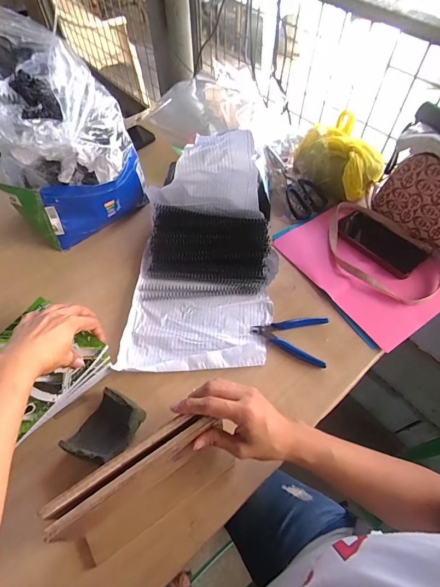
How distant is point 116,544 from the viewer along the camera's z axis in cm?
40.6

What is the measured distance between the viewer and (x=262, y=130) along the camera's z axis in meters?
0.959

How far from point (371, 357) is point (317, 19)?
695 millimetres

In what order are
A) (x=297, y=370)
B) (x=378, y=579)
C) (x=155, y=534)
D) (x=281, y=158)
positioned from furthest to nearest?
(x=281, y=158) → (x=297, y=370) → (x=155, y=534) → (x=378, y=579)

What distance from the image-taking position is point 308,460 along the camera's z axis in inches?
15.23

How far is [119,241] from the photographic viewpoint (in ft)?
2.261

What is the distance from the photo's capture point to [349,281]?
627 mm

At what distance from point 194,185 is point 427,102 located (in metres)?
0.438

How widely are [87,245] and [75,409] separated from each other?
1.104ft

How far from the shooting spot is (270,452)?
375mm

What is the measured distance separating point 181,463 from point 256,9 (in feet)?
3.215

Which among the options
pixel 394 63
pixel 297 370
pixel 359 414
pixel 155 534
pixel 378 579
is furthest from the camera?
pixel 359 414

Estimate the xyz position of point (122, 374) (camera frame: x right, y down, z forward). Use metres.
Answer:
(-0.150, 0.124, 0.512)

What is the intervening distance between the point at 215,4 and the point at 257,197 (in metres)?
0.619

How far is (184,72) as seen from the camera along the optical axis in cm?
100.3

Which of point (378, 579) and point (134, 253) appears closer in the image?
point (378, 579)

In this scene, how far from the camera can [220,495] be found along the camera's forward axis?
1.465 ft

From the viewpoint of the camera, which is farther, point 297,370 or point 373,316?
point 373,316

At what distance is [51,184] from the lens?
1.867 feet

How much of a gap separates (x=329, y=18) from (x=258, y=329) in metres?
0.646

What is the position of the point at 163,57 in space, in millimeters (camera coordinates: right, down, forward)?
(-174, -722, 1021)

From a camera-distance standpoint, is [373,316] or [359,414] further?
[359,414]

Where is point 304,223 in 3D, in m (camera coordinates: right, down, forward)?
(0.171, -0.142, 0.678)
